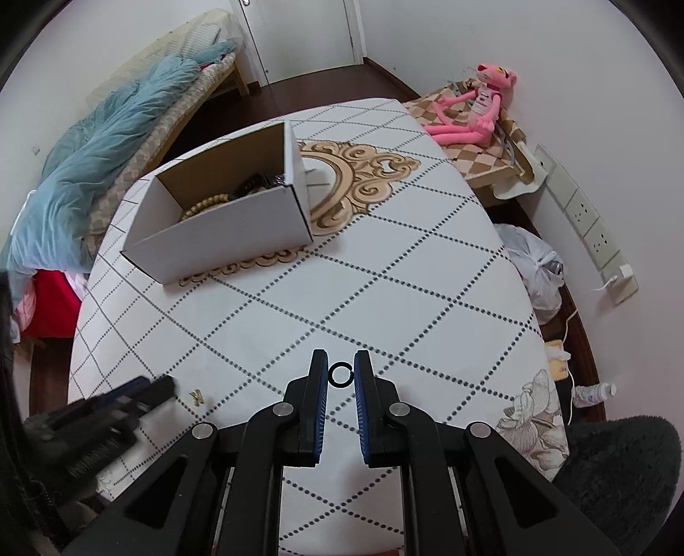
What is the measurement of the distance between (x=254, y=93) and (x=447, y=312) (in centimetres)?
240.5

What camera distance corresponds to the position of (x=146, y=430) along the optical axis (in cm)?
17.3

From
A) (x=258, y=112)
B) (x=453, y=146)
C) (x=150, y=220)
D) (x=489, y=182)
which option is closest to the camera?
(x=150, y=220)

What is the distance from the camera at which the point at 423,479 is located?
0.044 meters

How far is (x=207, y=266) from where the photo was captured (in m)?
0.234

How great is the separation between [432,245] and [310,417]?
186mm

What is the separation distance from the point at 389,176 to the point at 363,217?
66mm

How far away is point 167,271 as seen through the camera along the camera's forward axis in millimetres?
226

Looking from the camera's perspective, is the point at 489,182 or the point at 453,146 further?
the point at 453,146

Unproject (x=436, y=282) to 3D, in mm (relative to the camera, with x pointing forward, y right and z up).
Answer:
(200, 76, 7)

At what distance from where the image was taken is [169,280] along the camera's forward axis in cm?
24.1

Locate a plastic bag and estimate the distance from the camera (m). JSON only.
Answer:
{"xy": [534, 265], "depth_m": 0.463}

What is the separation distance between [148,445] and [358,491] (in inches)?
7.63

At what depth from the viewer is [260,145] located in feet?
0.811

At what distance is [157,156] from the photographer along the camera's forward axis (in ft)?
2.124

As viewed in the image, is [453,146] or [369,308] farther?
[453,146]

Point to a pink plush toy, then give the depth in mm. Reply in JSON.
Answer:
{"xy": [478, 107], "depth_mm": 536}

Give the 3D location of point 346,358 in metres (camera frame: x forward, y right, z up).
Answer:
(0.184, 0.005, -0.048)

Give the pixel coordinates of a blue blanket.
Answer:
[107, 163]

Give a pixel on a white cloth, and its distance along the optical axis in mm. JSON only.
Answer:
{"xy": [384, 273], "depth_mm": 210}

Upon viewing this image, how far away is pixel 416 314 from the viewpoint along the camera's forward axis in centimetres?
19.0

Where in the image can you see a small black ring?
(341, 374)

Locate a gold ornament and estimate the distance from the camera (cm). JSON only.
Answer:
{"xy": [197, 397], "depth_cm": 18.4}
